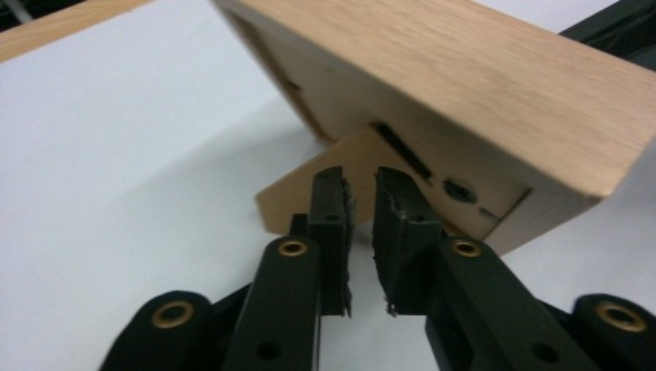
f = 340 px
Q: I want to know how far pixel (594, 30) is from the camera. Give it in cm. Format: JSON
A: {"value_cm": 10.1}
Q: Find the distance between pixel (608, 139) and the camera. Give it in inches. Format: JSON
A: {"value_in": 2.3}
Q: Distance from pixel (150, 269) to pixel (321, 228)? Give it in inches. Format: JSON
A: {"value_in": 4.9}
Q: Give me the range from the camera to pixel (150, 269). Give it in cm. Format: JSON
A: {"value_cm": 16.3}
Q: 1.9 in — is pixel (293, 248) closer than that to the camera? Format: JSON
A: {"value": false}
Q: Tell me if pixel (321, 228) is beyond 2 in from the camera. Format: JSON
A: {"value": true}
